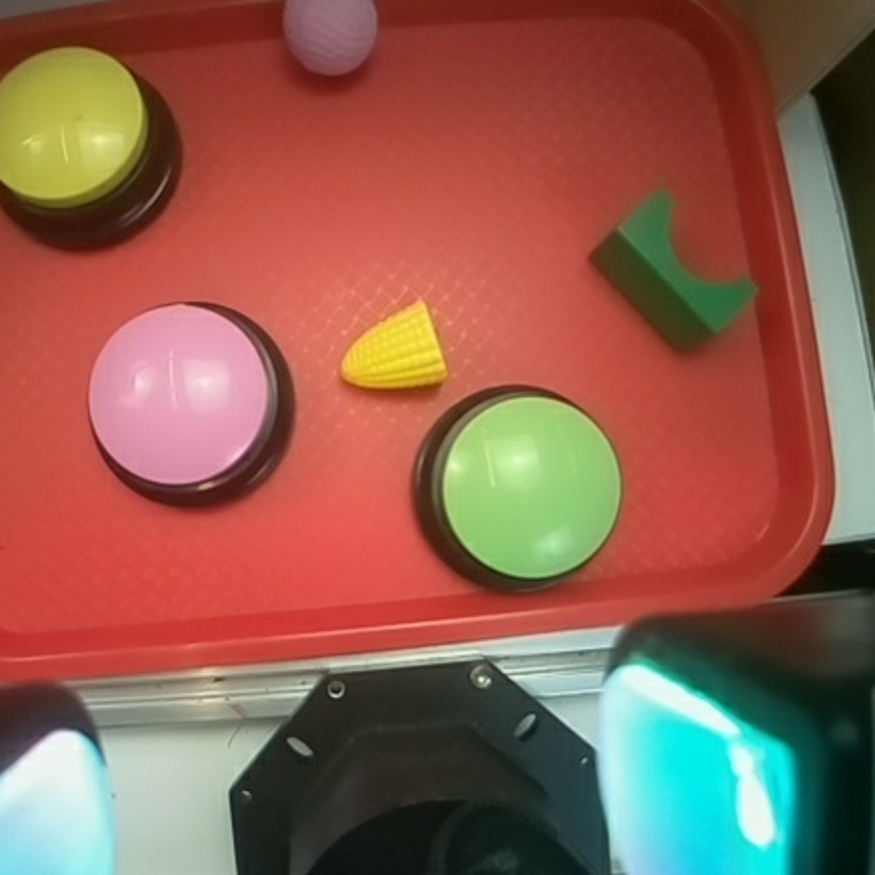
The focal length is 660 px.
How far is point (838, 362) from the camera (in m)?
0.305
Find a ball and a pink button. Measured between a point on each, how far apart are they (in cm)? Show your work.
Ball: at (328, 32), depth ~ 27.7 cm
Pink button: at (174, 398), depth ~ 26.4 cm
Gap across the image ~ 17.3 cm
Depth gap = 27.7 - 26.4 = 1.3 cm
Total distance = sqrt(gap across the image**2 + depth gap**2) = sqrt(17.3**2 + 1.3**2) = 17.3 cm
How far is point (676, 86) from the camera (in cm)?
30.9
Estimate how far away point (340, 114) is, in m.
0.302
